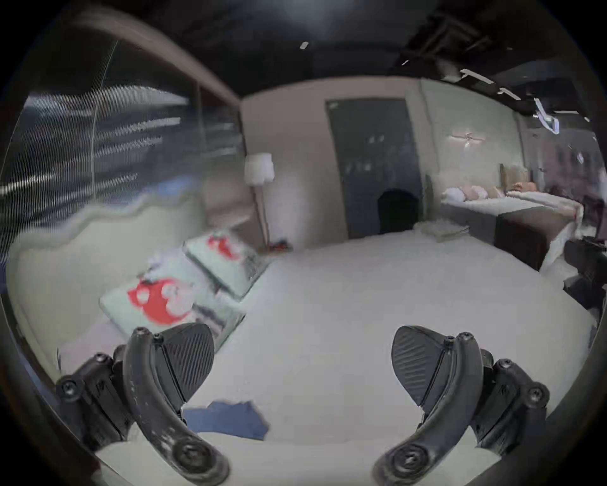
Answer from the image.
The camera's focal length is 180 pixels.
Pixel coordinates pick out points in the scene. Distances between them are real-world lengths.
The spot at pixel column 261, row 228 from the spot at pixel column 177, row 196, distance? Reply in plain English. Looks like 1.71 meters.
The spot at pixel column 259, row 389 from the spot at pixel column 358, row 157, distance? Reply in plain English. Looks like 2.94 meters.
The spot at pixel column 335, row 146 from the spot at pixel column 290, row 116, distance? Reply in plain English. Looks like 0.88 meters.
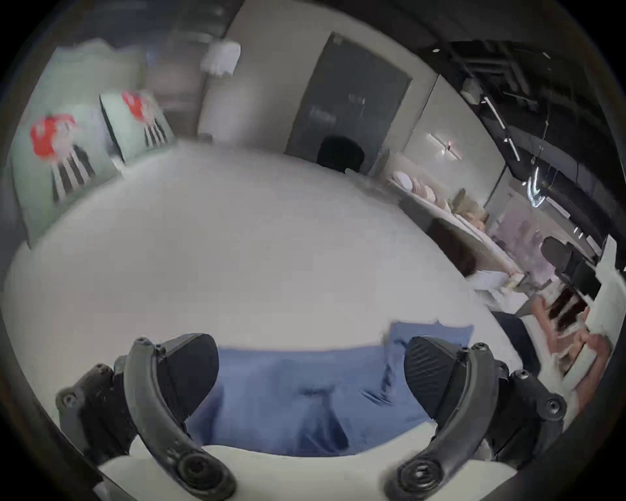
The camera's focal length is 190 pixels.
The spot at pixel column 247, row 210 from the spot at pixel column 407, row 279, distance? Reply in plain English. Looks like 0.46 meters.
The spot at pixel column 422, row 127 from the spot at pixel column 468, row 207, distance? Reply in plain English. Looks like 2.50 meters.
The spot at pixel column 442, row 114 from the spot at pixel column 391, row 220, distance? Reply in plain English. Looks like 3.37 meters.
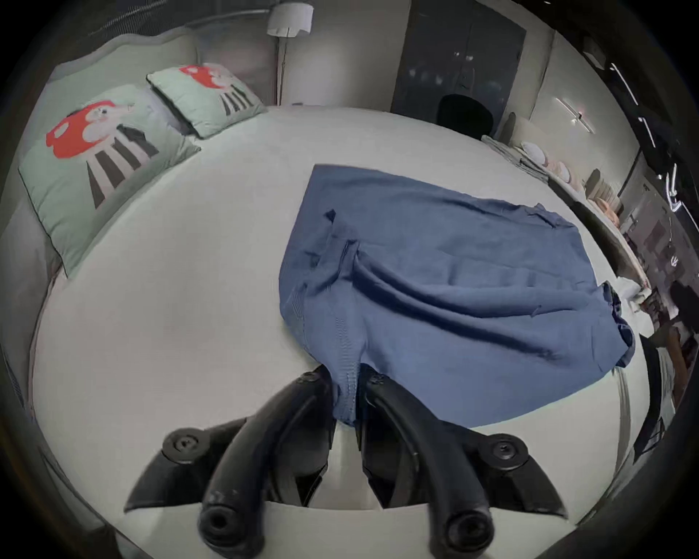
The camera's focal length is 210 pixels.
The spot at pixel column 336, row 135 from the spot at pixel column 314, row 191, distance? Reply in plain English. Looks like 0.30 meters.
The spot at pixel column 333, row 250 from the spot at pixel column 218, row 318, distance? Reply in plain English. Looks like 0.12 meters.
The spot at pixel column 506, row 287 from the spot at pixel column 237, row 265, distance? Reply in plain English. Looks like 0.27 meters.
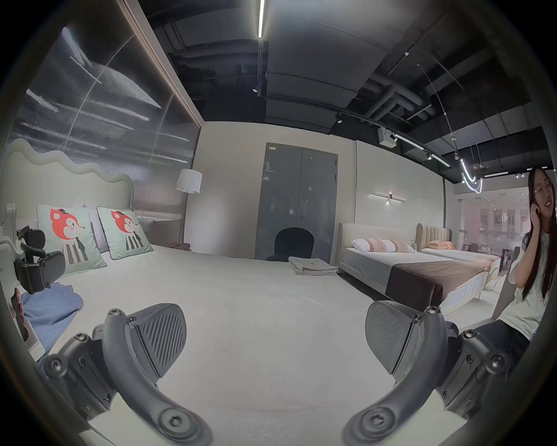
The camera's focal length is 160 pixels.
The spot at pixel column 337, row 359 from the spot at pixel column 270, row 106, distance? Reply in plain English. Looks like 3.17 meters.
The spot at pixel column 267, row 217 from the spot at pixel column 240, row 147, distance? Reply in plain English. Looks like 1.44 meters.
The spot at pixel column 380, row 129 from the spot at pixel column 181, row 270, distance? Reply in plain English. Looks like 4.50 meters.
